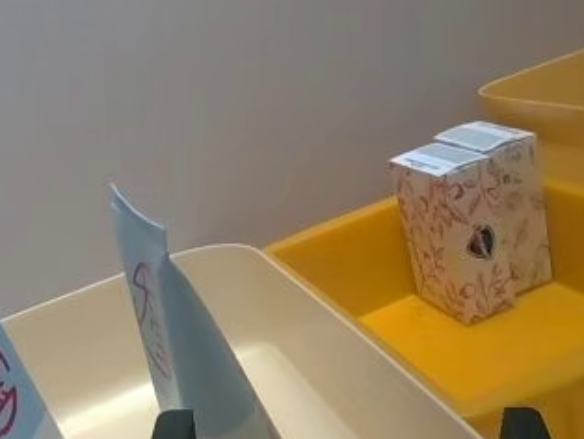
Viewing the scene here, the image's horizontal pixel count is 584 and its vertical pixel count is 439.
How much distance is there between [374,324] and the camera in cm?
47.9

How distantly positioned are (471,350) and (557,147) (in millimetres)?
130

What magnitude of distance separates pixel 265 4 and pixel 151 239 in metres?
0.30

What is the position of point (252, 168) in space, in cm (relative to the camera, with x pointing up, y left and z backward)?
(3.2, 2.6, -48.3)

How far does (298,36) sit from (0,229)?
21.7 centimetres

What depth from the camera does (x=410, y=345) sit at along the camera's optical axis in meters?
0.44

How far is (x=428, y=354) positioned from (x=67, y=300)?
0.735 ft

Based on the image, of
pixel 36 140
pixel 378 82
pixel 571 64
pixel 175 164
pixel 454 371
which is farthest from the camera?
pixel 571 64

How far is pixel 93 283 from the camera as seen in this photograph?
46.6cm

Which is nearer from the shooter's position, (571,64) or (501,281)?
(501,281)

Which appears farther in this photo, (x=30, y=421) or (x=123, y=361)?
(x=123, y=361)

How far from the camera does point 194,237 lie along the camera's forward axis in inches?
18.91

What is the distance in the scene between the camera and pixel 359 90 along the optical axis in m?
0.50

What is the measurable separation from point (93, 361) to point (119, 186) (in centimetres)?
11.3

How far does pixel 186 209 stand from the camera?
475 millimetres

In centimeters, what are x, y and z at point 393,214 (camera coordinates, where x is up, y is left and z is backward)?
(0.2, -6.7, -48.5)

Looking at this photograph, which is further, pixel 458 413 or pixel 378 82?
pixel 378 82

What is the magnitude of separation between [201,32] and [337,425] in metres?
0.25

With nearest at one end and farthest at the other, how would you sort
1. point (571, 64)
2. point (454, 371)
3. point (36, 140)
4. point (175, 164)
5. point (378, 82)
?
point (454, 371)
point (36, 140)
point (175, 164)
point (378, 82)
point (571, 64)

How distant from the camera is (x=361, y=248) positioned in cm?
48.2

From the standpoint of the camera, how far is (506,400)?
0.25 meters

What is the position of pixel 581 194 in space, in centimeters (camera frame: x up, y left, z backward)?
(1.4, -16.5, -41.4)

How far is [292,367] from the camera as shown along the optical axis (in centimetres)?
43.5
